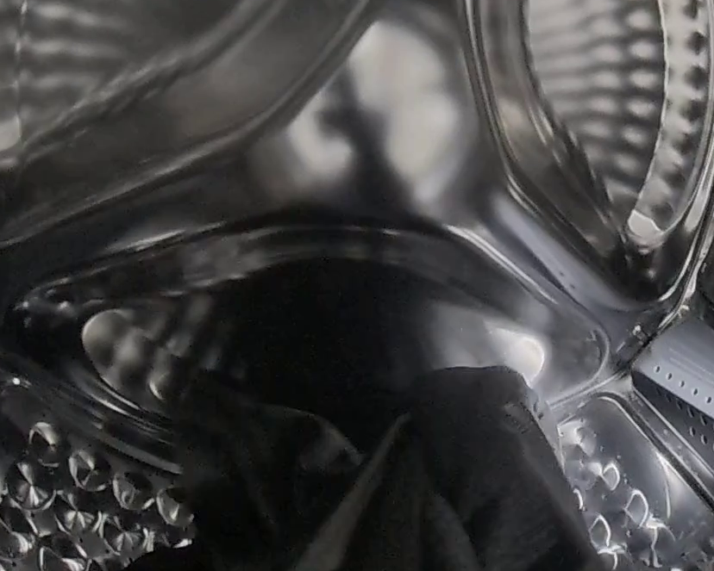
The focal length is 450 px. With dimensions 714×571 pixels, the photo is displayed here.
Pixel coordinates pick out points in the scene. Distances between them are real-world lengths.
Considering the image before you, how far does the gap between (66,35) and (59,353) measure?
175 millimetres

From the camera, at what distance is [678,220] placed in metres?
0.260

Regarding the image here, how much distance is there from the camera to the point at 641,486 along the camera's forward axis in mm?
242

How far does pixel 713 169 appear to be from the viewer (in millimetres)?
236

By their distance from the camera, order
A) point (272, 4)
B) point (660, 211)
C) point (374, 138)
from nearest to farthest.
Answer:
point (272, 4)
point (374, 138)
point (660, 211)

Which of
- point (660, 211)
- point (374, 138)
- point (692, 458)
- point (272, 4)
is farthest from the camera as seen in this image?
point (660, 211)

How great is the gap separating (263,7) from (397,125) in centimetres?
7.6

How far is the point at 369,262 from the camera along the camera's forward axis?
240mm

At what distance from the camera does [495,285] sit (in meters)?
0.260

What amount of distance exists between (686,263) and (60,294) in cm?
40.0

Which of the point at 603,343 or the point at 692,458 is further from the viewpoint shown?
the point at 603,343

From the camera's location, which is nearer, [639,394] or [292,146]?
[292,146]

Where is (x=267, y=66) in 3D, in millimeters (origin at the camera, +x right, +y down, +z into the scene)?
(-39, -87, 169)

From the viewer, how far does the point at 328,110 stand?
183 millimetres

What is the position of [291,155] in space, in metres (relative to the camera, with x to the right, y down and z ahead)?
(-0.030, -0.057, 0.194)

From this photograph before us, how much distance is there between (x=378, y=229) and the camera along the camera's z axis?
22.4 cm

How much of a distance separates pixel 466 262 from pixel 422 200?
2.04 inches

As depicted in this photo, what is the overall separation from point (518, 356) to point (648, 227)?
0.127m

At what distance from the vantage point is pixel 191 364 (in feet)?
0.913

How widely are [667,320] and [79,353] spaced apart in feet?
1.277

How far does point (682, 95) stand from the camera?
224 mm

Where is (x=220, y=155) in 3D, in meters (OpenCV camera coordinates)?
(-0.062, -0.055, 0.191)

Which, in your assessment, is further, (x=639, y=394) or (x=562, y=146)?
(x=639, y=394)
